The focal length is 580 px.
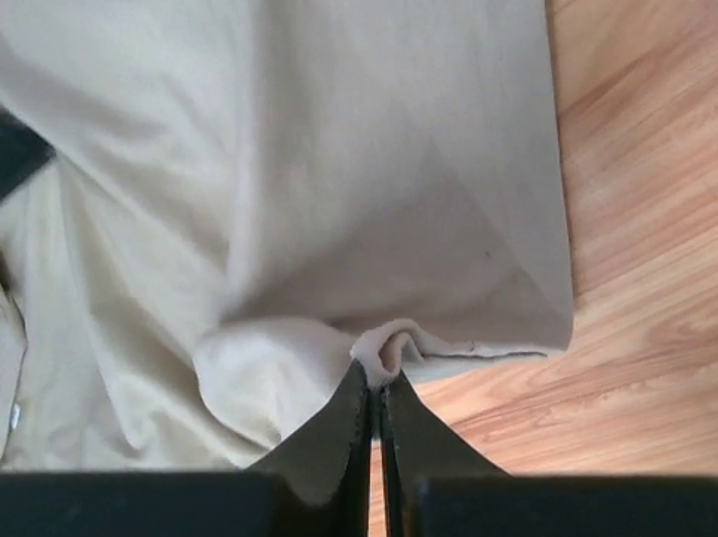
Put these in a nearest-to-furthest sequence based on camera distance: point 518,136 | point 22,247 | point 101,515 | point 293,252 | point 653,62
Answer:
point 101,515, point 653,62, point 518,136, point 293,252, point 22,247

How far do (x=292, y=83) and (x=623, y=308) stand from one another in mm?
146

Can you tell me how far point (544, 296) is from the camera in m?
0.213

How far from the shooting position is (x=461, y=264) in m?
0.217

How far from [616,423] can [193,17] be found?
234mm

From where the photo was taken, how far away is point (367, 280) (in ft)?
0.762

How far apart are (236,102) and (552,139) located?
0.379ft

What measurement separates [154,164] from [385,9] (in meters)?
0.130

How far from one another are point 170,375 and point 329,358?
15.2 centimetres

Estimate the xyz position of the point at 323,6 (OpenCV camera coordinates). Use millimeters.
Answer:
(-11, -85, 190)

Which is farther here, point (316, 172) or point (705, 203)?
point (316, 172)

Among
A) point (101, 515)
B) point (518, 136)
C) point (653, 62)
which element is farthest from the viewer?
point (518, 136)

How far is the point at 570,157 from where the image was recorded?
19.0 centimetres

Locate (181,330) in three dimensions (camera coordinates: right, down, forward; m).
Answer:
(-0.095, 0.034, 0.310)

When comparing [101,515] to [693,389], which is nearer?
[101,515]

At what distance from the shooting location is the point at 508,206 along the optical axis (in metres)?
0.200

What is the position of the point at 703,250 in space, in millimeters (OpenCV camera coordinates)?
(115, -6, 186)

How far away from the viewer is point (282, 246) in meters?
0.238

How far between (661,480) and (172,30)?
0.769 feet

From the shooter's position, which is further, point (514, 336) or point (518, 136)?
point (514, 336)

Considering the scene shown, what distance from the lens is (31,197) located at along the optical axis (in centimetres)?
30.4

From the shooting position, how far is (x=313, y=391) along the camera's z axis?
8.23 inches

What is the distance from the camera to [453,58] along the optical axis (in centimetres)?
18.3
